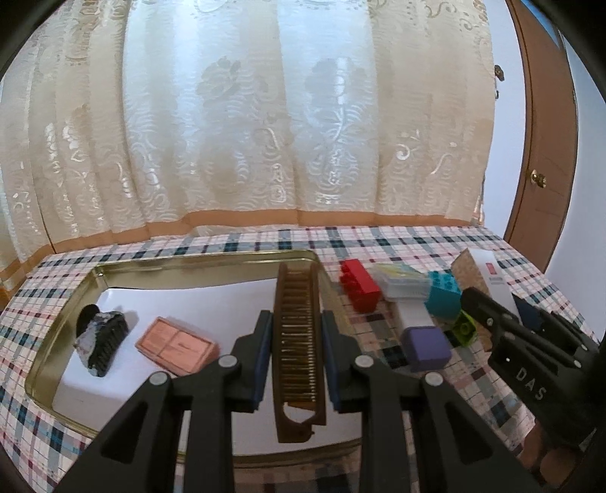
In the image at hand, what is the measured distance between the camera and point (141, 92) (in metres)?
0.225

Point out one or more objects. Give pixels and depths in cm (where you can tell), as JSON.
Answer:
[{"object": "pink box", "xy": [175, 345], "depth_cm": 17.1}, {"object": "black brush", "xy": [102, 339]}]

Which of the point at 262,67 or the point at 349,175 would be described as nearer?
the point at 262,67

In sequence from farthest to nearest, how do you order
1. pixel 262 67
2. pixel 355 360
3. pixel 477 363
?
pixel 262 67, pixel 477 363, pixel 355 360

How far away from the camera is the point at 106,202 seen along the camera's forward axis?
31.6 cm

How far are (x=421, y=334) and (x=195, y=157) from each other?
0.403 meters

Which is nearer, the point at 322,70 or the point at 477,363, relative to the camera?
the point at 477,363

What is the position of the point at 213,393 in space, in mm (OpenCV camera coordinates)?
(-26, 42, 61)

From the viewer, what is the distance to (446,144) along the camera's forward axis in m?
0.338

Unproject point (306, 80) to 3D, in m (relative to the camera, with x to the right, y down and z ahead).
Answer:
(0.016, -0.272, 0.275)

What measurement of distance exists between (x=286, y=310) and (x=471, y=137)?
1.676 feet

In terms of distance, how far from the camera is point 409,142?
1.131ft

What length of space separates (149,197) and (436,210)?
1.854ft

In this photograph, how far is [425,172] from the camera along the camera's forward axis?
0.378 m

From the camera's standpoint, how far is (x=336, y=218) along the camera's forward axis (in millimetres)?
418

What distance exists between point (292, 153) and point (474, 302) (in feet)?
1.065

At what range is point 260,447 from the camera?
121 mm

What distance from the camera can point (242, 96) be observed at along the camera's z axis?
0.889 ft
